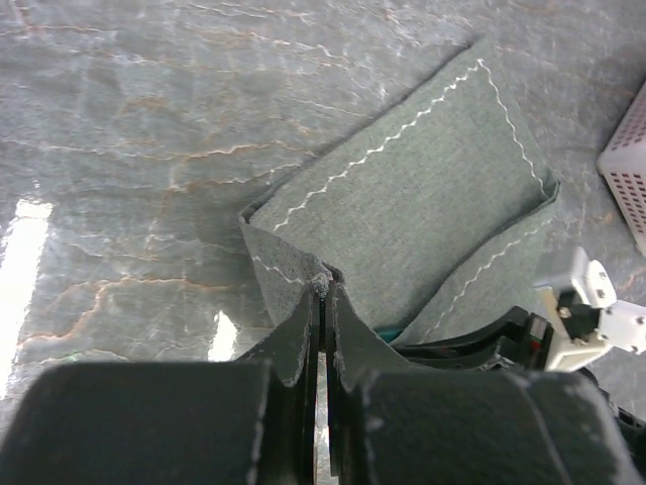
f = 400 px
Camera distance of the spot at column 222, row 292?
Roughly 0.279 meters.
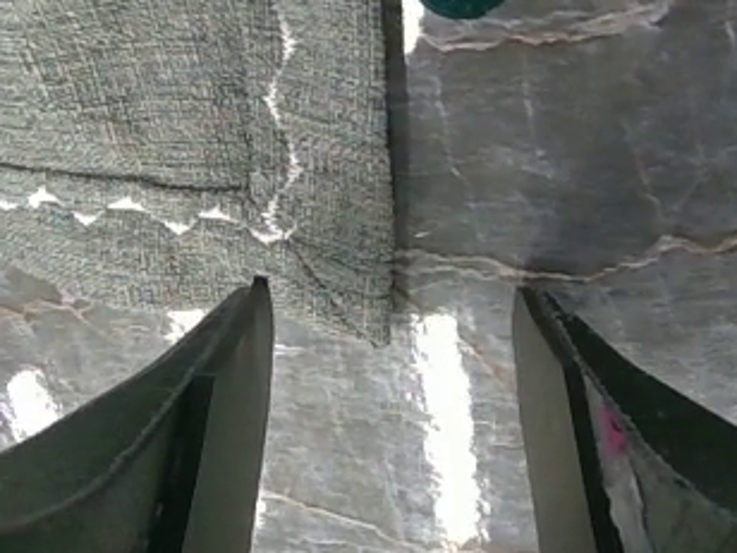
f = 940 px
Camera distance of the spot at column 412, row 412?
Roughly 0.177 meters.
